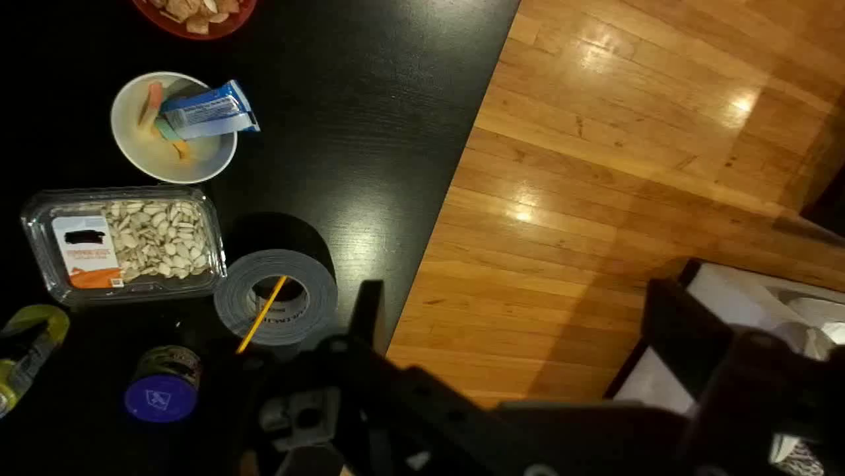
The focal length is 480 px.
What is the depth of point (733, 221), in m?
1.85
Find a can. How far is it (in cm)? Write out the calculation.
Location: (160, 398)
Edge pixels: (156, 422), (169, 345)
Span in pixels = √((169 − 156)² + (422 − 345)²) = 78 px
True span ≈ 10.5 cm
Depth = focal length × true span ÷ span in pixels = 480 × 10.5 ÷ 78 = 64.6 cm
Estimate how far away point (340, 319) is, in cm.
72.8
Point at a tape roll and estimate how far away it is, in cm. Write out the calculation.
Location: (304, 309)
Edge pixels: (214, 297), (337, 297)
Span in pixels = 337 − 214 = 123 px
True span ≈ 15.3 cm
Depth = focal length × true span ÷ span in pixels = 480 × 15.3 ÷ 123 = 59.7 cm
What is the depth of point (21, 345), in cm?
54.4
